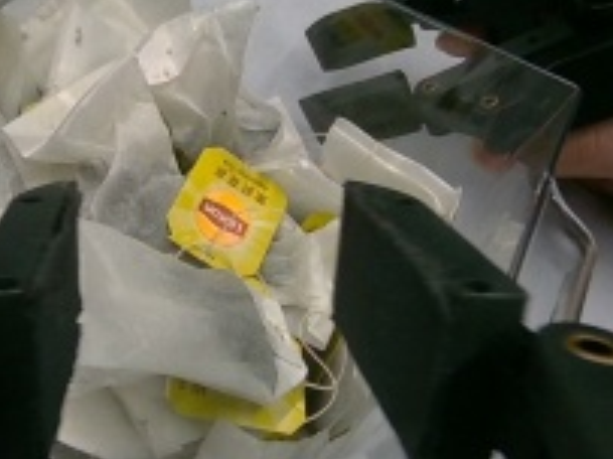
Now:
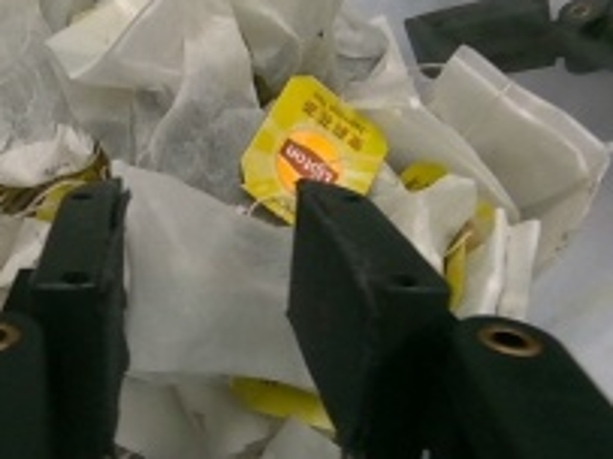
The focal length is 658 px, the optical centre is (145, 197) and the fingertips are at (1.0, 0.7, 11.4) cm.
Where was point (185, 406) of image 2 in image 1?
[130, 414]
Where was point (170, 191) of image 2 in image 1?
[108, 236]
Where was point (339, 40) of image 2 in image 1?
[242, 117]
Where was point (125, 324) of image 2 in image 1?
[76, 339]
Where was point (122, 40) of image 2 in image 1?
[64, 125]
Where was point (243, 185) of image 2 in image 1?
[170, 236]
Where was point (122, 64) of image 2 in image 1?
[66, 144]
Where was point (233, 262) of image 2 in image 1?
[160, 291]
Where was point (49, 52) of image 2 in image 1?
[5, 137]
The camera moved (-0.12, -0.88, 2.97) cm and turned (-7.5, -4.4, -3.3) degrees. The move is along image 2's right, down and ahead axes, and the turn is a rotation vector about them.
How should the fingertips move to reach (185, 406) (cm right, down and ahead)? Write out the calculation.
Match in image 1: (130, 414)
Lens distortion: small
Without the rotation = (130, 414) rotated by (7.5, 4.4, 3.3) degrees = (171, 322)
Parallax in y = 322 - 406 = -84 px
Pixels from centre = 322 - 197 = 125 px
Depth = (focal length × move down - pixels from centre × move ahead) / parallax = (658 × (-0.88) - 125 × 2.97) / (-84) = (-579.04 - 371.25) / (-84) = -950.29 / (-84) = 11.3 cm
Right of the camera = (x - centre x) × depth / focal length = (185 - 145) × 11.3 / 658 = 0.7 cm
Down from the camera = (y - centre y) × depth / focal length = (406 - 197) × 11.3 / 658 = 3.6 cm
Offset = (right, down, depth) - fingertips = (0.7, 3.6, 11.3) - (1.0, 0.7, 11.4) = (-0.3, 2.9, -0.1) cm
Between the fingers? no
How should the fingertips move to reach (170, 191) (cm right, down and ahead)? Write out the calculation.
Match in image 1: (108, 236)
Lens distortion: small
Without the rotation = (108, 236) rotated by (7.5, 4.4, 3.3) degrees = (159, 149)
Parallax in y = 149 - 191 = -42 px
Pixels from centre = 149 - 197 = -48 px
Depth = (focal length × move down - pixels from centre × move ahead) / parallax = (658 × (-0.88) - (-48) × 2.97) / (-42) = (-579.04 - (-142.56)) / (-42) = -436.48 / (-42) = 10.4 cm
Right of the camera = (x - centre x) × depth / focal length = (170 - 145) × 10.4 / 658 = 0.4 cm
Down from the camera = (y - centre y) × depth / focal length = (191 - 197) × 10.4 / 658 = -0.1 cm
Offset = (right, down, depth) - fingertips = (0.4, -0.1, 10.4) - (1.0, 0.7, 11.4) = (-0.6, -0.8, -1.0) cm
Between the fingers? maybe
